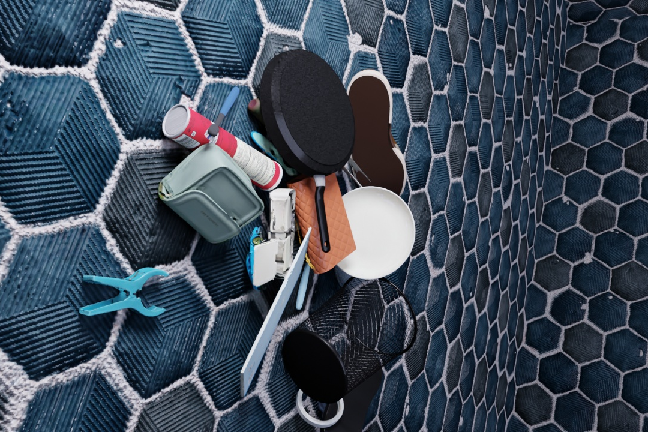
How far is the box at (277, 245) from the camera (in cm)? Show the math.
Edge pixels: (274, 189), (270, 281)
True size parallel to the image plane ~ 14.5 cm
Size in the image = sqrt((274 - 270)**2 + (281 - 189)**2) = 92 px
Focal length ~ 550 px
Depth = focal length * true size / size in the image = 550 * 14.5 / 92 = 86.7 cm
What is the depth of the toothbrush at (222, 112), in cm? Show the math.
Edge pixels: (238, 87), (208, 139)
True size parallel to the image plane ~ 8.6 cm
Size in the image = sqrt((238 - 208)**2 + (139 - 87)**2) = 60 px
Depth = focal length * true size / size in the image = 550 * 8.6 / 60 = 78.8 cm
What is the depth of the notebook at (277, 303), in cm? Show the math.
Edge pixels: (310, 234), (240, 391)
True size parallel to the image plane ~ 28.1 cm
Size in the image = sqrt((310 - 240)**2 + (391 - 234)**2) = 172 px
Depth = focal length * true size / size in the image = 550 * 28.1 / 172 = 89.9 cm
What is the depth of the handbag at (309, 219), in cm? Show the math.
Edge pixels: (309, 176), (334, 267)
True size parallel to the image plane ~ 17.3 cm
Size in the image = sqrt((334 - 309)**2 + (267 - 176)**2) = 94 px
Depth = focal length * true size / size in the image = 550 * 17.3 / 94 = 101.2 cm
